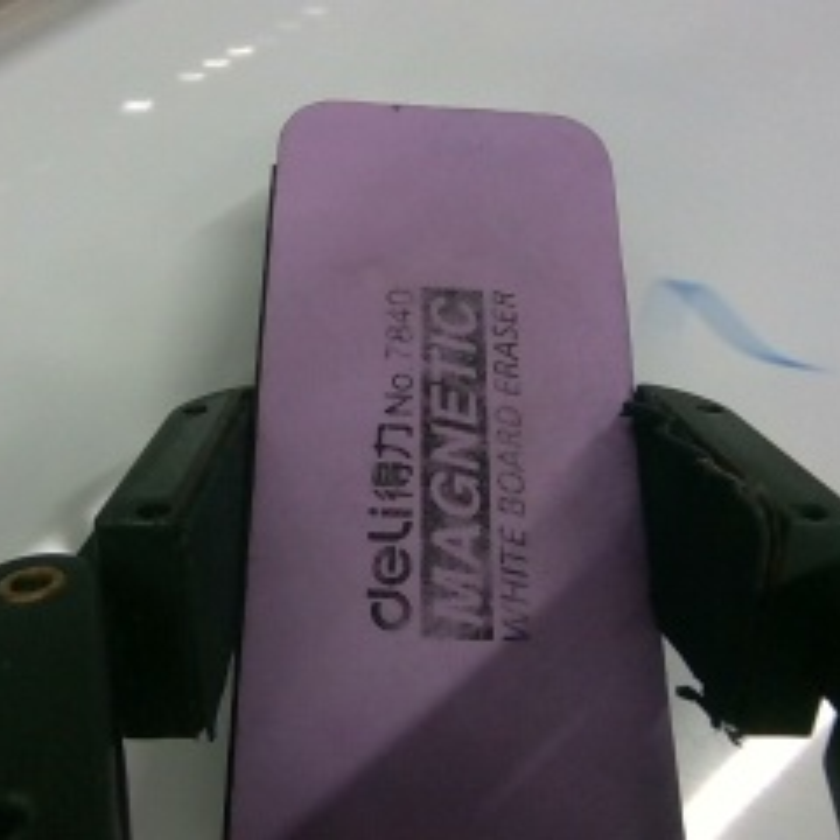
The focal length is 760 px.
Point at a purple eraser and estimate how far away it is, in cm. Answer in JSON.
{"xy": [456, 715], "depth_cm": 7.9}
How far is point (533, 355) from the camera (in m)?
0.09
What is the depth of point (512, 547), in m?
0.09
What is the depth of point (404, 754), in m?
0.08
